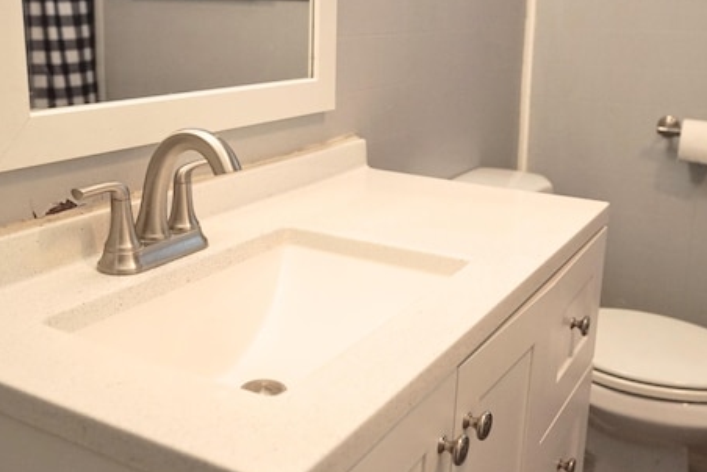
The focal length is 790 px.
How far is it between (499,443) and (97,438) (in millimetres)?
537

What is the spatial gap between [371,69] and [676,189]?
3.43 feet

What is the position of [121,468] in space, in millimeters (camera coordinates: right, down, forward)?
(-185, 185, 646)

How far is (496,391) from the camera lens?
37.5 inches

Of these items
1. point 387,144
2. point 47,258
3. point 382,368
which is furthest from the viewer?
point 387,144

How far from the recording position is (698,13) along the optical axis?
1.99 metres

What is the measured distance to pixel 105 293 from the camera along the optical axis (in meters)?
0.88

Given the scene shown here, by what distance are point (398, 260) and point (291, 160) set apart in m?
0.35

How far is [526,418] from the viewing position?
109 centimetres

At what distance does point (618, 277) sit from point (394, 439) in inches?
67.2

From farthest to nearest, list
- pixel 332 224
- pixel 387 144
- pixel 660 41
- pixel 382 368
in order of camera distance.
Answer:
pixel 660 41 > pixel 387 144 > pixel 332 224 > pixel 382 368

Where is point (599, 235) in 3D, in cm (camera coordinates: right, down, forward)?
(41, 0, 130)

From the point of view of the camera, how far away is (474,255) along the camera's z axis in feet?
3.38

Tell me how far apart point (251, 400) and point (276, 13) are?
80cm

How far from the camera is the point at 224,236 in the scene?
1.08 metres

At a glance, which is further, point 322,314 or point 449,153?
point 449,153

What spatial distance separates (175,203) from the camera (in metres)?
1.01

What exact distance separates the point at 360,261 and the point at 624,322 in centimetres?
104

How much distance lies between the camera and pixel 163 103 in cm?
107

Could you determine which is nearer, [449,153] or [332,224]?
[332,224]

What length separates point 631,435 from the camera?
1671 millimetres

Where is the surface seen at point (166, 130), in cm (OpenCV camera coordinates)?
(-25, -14, 108)

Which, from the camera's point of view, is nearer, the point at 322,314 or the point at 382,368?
the point at 382,368
